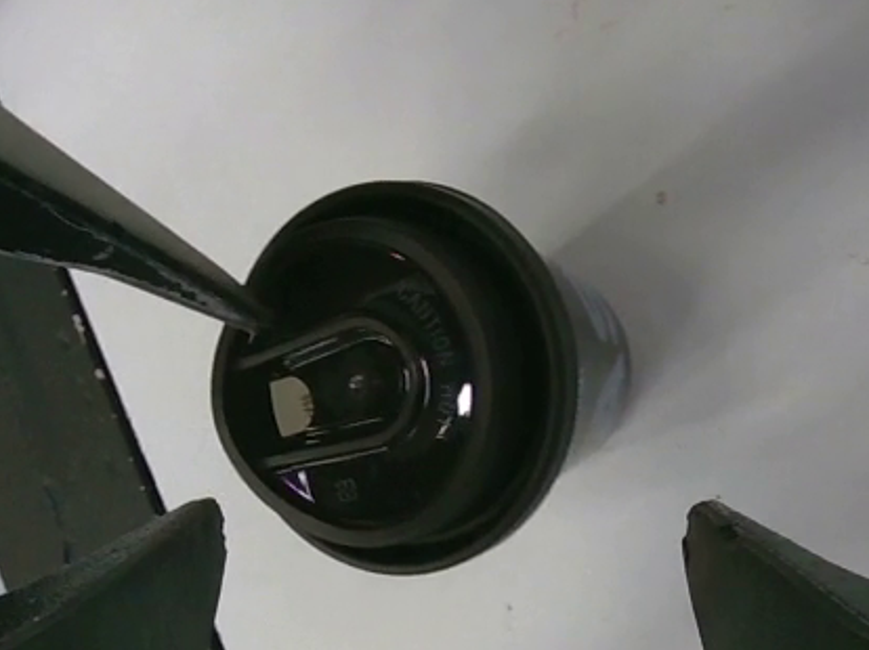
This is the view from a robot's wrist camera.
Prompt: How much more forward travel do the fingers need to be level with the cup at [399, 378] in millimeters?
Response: 36 millimeters

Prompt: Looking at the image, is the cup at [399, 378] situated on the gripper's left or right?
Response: Left

